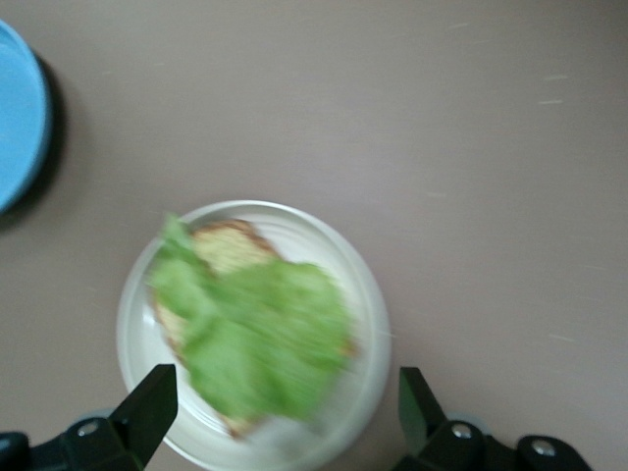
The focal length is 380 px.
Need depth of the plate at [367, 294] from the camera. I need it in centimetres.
That's 27.3 cm.
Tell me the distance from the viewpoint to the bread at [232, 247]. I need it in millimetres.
Approximately 284 mm.
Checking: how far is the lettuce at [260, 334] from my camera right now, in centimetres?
Its depth is about 26.3 cm.
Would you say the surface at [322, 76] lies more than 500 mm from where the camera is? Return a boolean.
false
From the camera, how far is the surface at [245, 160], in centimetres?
It's 31.1 cm away.
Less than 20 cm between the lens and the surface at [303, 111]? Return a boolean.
false
